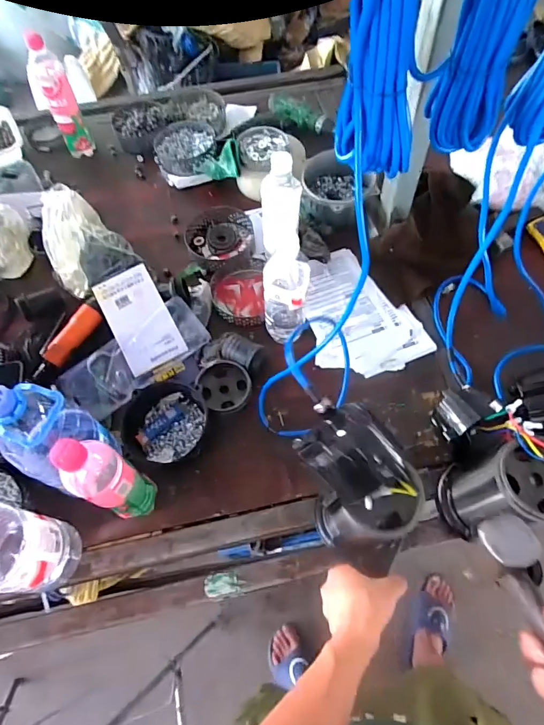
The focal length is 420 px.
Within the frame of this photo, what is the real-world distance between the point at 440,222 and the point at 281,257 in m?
0.419

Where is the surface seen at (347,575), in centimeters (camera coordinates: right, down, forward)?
(9.1, 25.8, 50.8)

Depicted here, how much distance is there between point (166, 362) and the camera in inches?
28.03

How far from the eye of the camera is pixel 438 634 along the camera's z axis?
1.150 meters

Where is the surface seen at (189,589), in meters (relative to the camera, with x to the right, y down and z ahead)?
(-0.118, 0.326, 0.603)

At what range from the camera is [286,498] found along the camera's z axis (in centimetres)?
62.0

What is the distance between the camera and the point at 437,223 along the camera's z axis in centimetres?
84.4

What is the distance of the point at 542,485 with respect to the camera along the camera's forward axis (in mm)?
464

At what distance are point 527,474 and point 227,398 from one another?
424 millimetres

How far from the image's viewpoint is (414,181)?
2.363 feet

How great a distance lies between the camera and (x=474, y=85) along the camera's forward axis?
15.46 inches

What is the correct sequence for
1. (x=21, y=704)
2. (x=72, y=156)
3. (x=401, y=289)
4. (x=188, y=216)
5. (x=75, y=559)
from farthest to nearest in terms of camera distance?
(x=21, y=704) > (x=72, y=156) > (x=188, y=216) > (x=401, y=289) > (x=75, y=559)

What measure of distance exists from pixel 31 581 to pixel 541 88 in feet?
2.527

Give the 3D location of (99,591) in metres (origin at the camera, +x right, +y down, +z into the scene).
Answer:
(-0.486, 0.647, 1.188)

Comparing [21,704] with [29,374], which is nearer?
[29,374]

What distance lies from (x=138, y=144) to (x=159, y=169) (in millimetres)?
91

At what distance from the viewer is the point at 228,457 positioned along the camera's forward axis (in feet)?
2.144

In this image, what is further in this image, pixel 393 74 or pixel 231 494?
pixel 231 494

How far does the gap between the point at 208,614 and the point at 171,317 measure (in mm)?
988

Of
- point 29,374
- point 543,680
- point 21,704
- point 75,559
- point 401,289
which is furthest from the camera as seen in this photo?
point 21,704

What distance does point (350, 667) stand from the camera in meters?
0.406

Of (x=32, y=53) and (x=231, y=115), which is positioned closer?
(x=32, y=53)

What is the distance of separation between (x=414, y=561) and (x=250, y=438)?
35.83 inches
